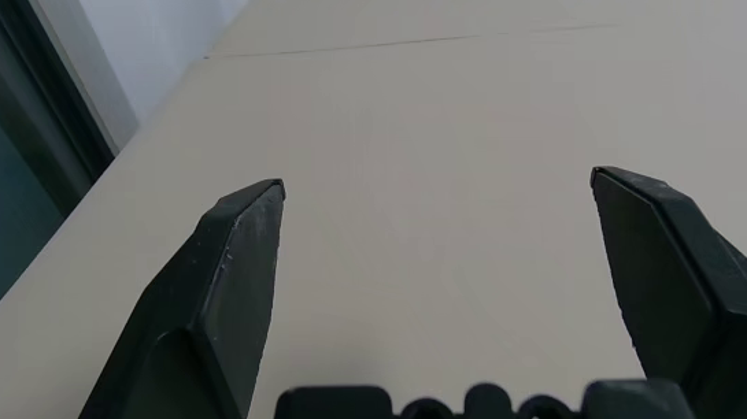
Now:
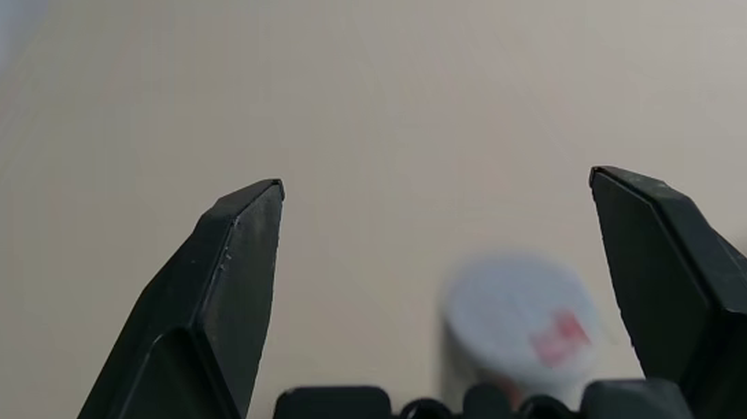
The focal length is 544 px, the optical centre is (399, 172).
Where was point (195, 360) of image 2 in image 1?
on the gripper
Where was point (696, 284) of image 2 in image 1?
on the gripper
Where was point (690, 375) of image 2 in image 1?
on the gripper
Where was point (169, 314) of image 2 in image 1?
on the gripper
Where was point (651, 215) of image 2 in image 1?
on the gripper
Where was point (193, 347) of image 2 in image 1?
on the gripper
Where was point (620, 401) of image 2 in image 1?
on the gripper
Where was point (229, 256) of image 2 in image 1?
on the gripper
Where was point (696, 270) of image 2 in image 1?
on the gripper
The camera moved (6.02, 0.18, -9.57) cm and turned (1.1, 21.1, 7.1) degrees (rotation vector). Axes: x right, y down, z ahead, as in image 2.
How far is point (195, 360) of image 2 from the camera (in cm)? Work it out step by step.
Match in image 1: it moves with the camera, so can't triangulate
Depth ≈ 8.0 cm
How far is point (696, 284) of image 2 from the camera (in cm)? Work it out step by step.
Match in image 1: it moves with the camera, so can't triangulate
Depth ≈ 8.0 cm
